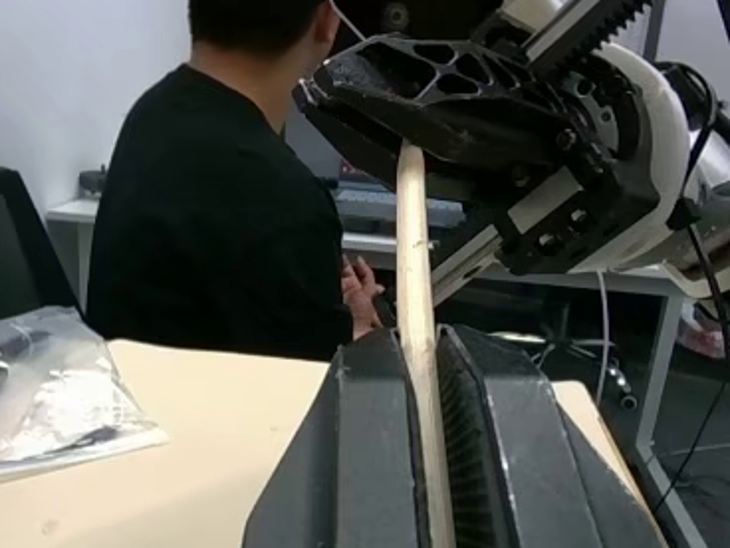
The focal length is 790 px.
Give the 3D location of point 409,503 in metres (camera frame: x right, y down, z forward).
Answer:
(0.004, 0.019, 0.064)

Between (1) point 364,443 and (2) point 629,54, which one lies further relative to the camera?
(2) point 629,54

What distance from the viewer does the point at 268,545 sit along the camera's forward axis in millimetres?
64

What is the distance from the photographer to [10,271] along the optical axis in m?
0.976

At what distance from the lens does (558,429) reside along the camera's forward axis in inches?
2.82

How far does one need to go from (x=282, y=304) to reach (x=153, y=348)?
0.155 metres

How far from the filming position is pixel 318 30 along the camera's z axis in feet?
2.872

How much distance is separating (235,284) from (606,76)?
647mm

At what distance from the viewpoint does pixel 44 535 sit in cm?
41.0

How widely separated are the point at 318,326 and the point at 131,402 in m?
0.334

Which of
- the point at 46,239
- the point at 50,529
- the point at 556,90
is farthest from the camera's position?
the point at 46,239

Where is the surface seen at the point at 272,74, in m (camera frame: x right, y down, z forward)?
(-0.102, -0.220, 0.874)

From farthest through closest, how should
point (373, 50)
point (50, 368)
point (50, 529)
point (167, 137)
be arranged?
1. point (167, 137)
2. point (50, 368)
3. point (50, 529)
4. point (373, 50)

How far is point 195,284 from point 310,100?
27.44 inches

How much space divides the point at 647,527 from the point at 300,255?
78.4 cm

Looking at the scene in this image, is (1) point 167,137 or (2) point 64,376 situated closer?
(2) point 64,376

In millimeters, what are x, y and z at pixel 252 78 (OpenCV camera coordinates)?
(-123, -214, 870)

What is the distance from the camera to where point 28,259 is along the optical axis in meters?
1.010

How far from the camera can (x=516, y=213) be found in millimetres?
199

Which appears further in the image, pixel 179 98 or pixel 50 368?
pixel 179 98

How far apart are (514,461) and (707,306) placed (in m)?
0.285

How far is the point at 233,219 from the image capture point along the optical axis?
2.701 ft

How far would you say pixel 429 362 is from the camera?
0.308 feet
